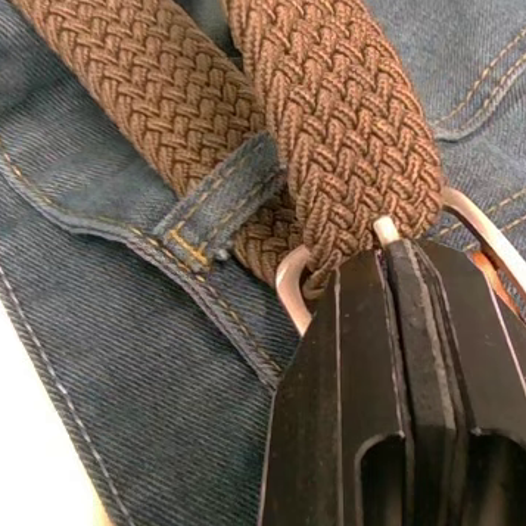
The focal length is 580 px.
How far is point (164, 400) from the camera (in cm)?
11.6
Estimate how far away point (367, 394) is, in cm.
6.0
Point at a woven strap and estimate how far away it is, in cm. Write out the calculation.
Position in the image: (357, 148)
Endpoints: (253, 86), (383, 38)
Apparent size = √((383 - 253)² + (86 - 38)²) = 139 px
True size ≈ 2.5 cm
Depth = focal length × true size / apparent size = 580 × 2.5 / 139 = 10.4 cm
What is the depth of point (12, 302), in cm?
12.5
